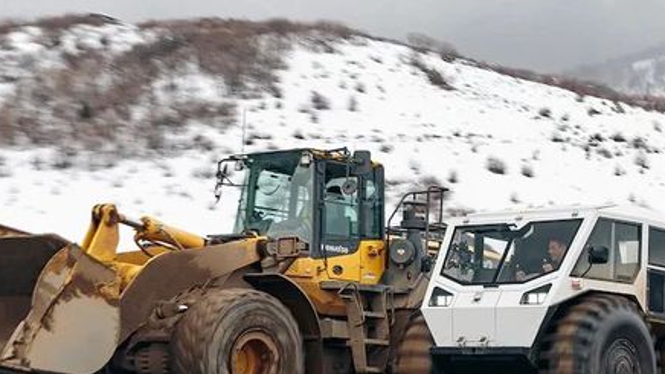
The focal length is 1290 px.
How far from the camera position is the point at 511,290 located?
40.7 ft

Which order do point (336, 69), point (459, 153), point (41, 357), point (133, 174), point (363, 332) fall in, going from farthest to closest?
point (336, 69) → point (459, 153) → point (133, 174) → point (363, 332) → point (41, 357)

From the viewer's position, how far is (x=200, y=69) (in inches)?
1772

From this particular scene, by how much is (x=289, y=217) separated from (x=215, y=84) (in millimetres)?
30024

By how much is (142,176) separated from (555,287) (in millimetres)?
23203

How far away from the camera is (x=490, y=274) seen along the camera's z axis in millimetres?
12876

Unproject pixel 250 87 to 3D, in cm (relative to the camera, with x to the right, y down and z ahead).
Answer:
(-277, -337, 4443)

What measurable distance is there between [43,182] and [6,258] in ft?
63.0

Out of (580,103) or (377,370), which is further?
(580,103)

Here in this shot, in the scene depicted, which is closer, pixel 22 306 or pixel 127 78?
pixel 22 306

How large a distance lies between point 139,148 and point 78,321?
2505 cm

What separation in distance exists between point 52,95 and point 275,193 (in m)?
26.9

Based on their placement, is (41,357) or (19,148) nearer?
(41,357)

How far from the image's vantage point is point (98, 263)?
497 inches

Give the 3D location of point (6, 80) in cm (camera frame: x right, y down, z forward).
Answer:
(-1002, -328, 4051)

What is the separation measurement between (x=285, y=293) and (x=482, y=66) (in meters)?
41.8

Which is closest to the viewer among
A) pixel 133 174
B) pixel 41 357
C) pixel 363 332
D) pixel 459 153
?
pixel 41 357

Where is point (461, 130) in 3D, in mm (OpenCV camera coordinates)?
(4423, -1935, 44407)

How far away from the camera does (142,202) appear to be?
103 ft

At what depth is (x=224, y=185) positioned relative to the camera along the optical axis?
14.9 metres

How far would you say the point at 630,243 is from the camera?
1296 cm

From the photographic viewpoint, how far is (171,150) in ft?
123

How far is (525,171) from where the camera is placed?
3996 cm
